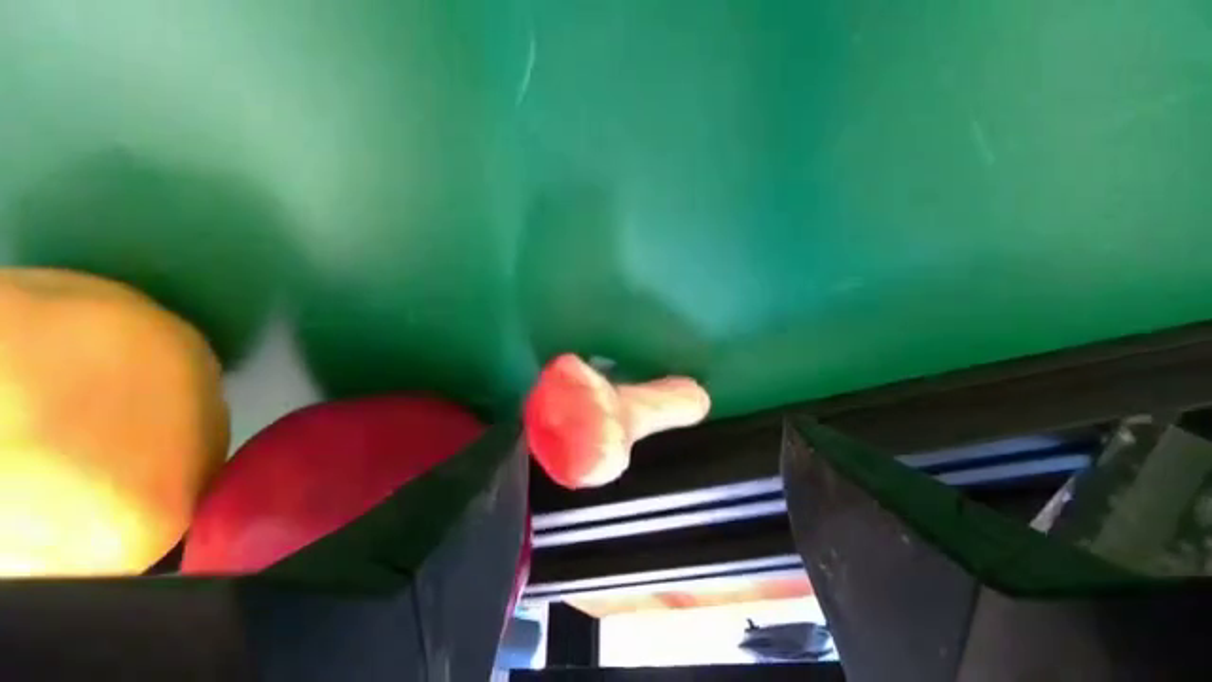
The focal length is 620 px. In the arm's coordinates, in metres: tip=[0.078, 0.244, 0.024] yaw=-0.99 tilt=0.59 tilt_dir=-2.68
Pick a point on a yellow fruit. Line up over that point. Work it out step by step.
Yellow fruit: pixel (110, 389)
Where the gripper would land: (666, 345)
Error right in the image ≈ -0.092 m
Error up in the image ≈ 0.013 m (measured parallel to the ground, though from here the point appears below the landing spot)
Image right, in the arm's axes = (cos(yaw), sin(yaw)) = (cos(-0.99), sin(-0.99)) = (0.549, -0.836)
Image up, in the arm's axes = (-sin(yaw), cos(yaw)) = (0.836, 0.549)
Move = error right * image right + error up * image up = -0.092 * (0.549, -0.836) + 0.013 * (0.836, 0.549) = (-0.040, 0.084) m
Goal = tip + move = (0.078, 0.244) + (-0.040, 0.084) = (0.038, 0.328) m
Distance to move = sqrt((-0.040)^2 + 0.084^2) = 0.093 m
Lined up already (within 0.02 m)? 0.093 >= 0.02, so no
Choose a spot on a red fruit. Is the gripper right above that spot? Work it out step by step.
Red fruit: pixel (343, 451)
Where the gripper would land: (666, 345)
Error right in the image ≈ -0.057 m
Error up in the image ≈ -0.002 m
Image right, in the arm's axes = (cos(yaw), sin(yaw)) = (cos(-0.99), sin(-0.99)) = (0.549, -0.836)
Image up, in the arm's axes = (-sin(yaw), cos(yaw)) = (0.836, 0.549)
Move = error right * image right + error up * image up = -0.057 * (0.549, -0.836) + (-0.002) * (0.836, 0.549) = (-0.033, 0.047) m
Goal = tip + move = (0.078, 0.244) + (-0.033, 0.047) = (0.045, 0.291) m
Distance to move = sqrt((-0.033)^2 + 0.047^2) = 0.057 m
Lined up (within 0.02 m)? 0.057 >= 0.02, so no
